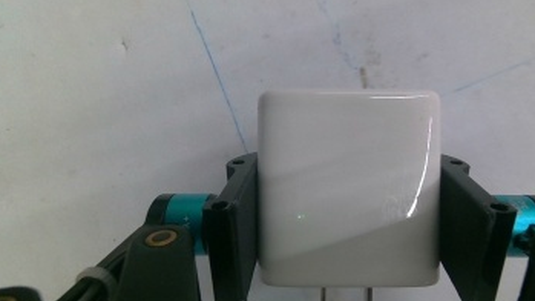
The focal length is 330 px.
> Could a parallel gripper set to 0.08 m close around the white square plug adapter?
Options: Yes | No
Yes
